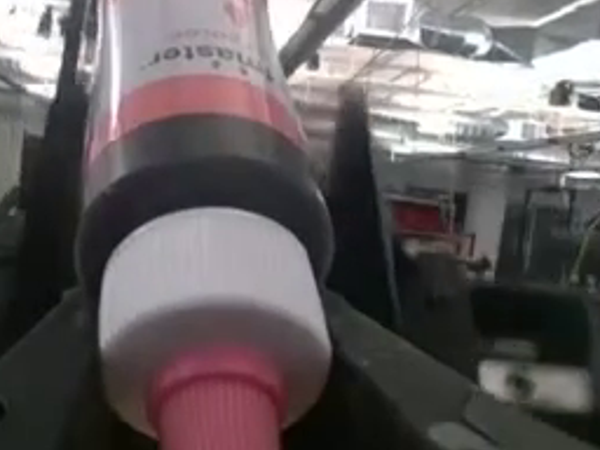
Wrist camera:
far object the white cap at column 207, row 336 vs the point at column 549, row 55 = point at column 549, row 55
the point at column 359, row 36 camera distance (metres) = 5.11
depth at the point at column 73, row 148 (metres) = 0.13
